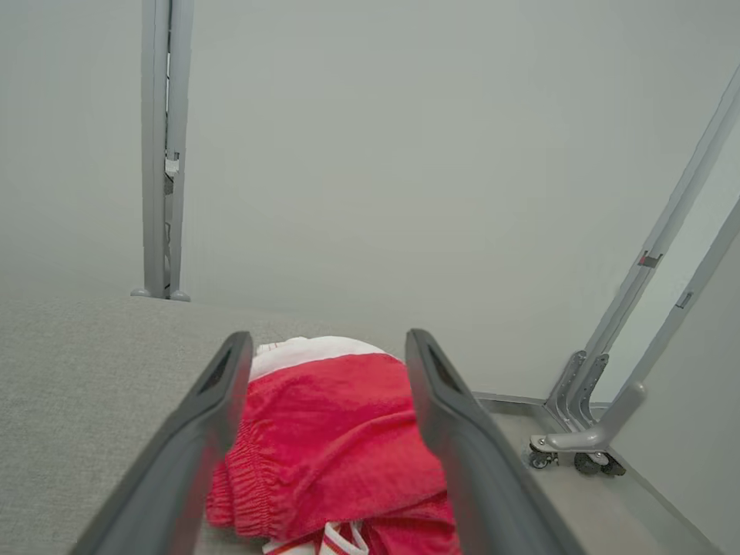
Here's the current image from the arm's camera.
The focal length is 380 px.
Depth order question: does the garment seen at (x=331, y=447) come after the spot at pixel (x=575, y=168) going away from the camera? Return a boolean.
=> false
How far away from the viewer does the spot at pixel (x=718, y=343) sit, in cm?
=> 72.9 centimetres
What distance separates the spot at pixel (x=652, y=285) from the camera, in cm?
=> 93.2 centimetres
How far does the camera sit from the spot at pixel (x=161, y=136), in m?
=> 0.581 metres
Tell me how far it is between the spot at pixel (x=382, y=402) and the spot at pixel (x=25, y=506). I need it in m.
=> 0.217 metres
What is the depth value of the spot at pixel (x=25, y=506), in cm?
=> 17.9 centimetres
